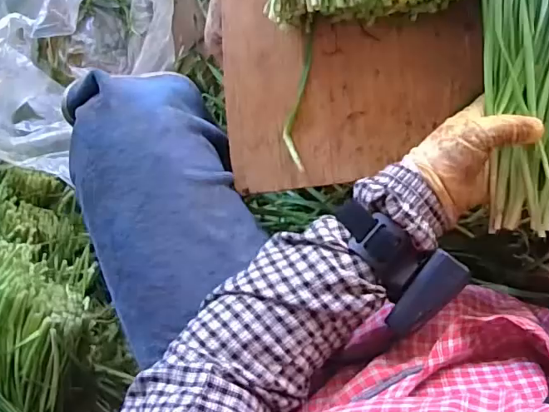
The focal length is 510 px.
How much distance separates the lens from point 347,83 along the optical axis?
451 mm

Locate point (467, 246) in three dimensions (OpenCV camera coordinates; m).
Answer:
(0.262, 0.059, 0.666)

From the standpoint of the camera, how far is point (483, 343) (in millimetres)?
368

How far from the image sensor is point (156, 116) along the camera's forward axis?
39.4 centimetres

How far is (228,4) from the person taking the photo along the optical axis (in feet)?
1.570

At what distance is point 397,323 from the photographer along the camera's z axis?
1.186 feet

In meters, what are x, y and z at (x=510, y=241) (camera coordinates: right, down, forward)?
(0.326, 0.055, 0.659)

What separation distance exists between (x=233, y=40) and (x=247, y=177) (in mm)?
129

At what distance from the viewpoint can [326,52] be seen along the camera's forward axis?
457 millimetres

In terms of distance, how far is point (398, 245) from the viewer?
35.6cm

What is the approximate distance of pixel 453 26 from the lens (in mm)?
430

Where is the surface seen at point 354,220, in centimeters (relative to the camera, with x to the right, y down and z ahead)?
(5.8, 1.0, 36.8)

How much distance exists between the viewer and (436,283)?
352mm
